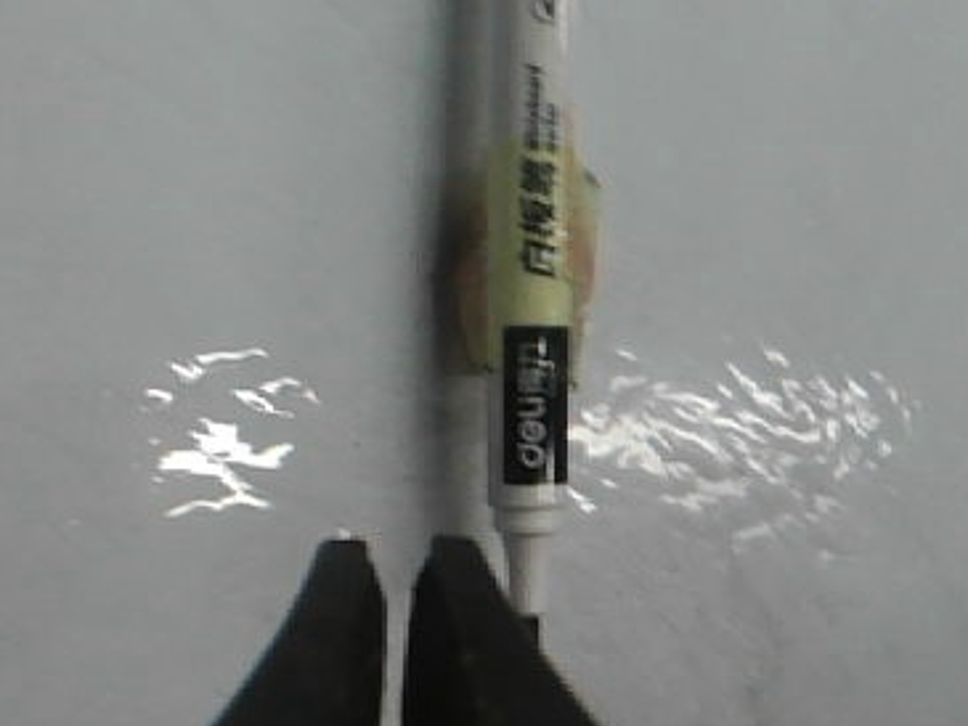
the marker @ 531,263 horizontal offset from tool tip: 2.4 centimeters right
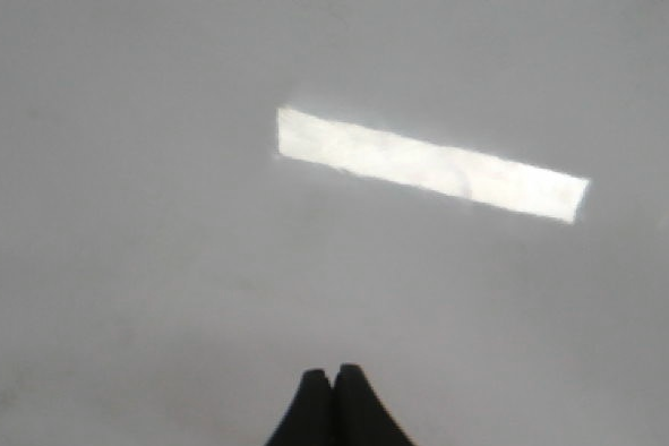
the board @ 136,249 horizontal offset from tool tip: 7.3 centimeters left
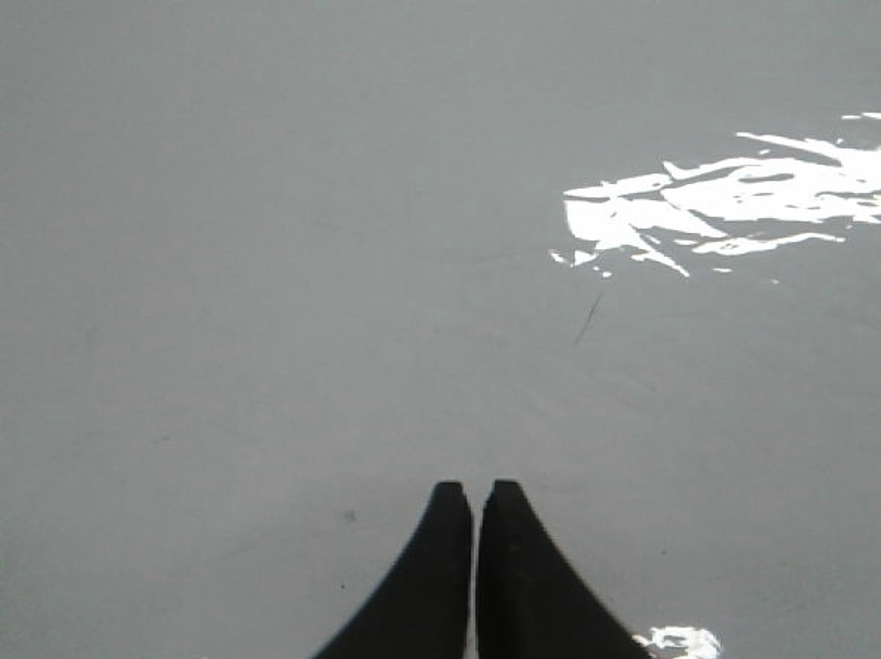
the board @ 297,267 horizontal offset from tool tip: 5.3 centimeters left
